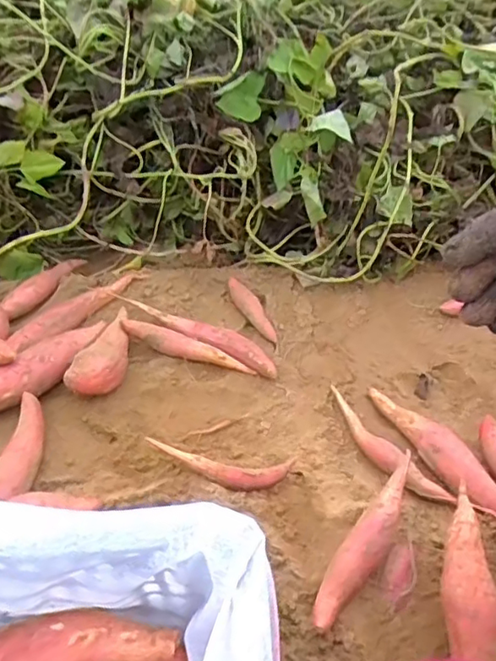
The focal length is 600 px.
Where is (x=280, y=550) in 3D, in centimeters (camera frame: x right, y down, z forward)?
(3.6, 23.7, 65.5)

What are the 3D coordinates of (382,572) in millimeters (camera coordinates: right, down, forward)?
(144, 259, 649)

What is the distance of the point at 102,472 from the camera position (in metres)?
0.721

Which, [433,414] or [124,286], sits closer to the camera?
[433,414]

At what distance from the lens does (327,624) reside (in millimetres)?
604

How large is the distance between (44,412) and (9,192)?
359 mm

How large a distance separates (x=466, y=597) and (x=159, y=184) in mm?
717

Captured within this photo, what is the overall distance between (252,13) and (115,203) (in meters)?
0.373

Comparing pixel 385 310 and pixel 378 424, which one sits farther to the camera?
pixel 385 310

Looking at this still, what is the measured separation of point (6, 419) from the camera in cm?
77.4

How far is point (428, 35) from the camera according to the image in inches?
34.75

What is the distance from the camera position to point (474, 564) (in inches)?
24.10

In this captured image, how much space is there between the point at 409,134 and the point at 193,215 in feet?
1.289

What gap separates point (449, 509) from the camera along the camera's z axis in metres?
0.711

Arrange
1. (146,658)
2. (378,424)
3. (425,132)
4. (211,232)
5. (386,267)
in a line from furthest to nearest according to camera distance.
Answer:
1. (211,232)
2. (386,267)
3. (425,132)
4. (378,424)
5. (146,658)

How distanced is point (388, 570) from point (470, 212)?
0.570 metres

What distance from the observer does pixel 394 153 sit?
913 mm

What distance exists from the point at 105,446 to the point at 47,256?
0.440 metres

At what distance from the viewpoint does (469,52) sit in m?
0.870

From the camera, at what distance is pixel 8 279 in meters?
0.941

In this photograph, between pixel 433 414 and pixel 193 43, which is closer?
pixel 433 414

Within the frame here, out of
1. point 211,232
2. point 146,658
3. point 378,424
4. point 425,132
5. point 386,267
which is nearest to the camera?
point 146,658

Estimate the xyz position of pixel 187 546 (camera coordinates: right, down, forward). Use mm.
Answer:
(-39, 138, 390)
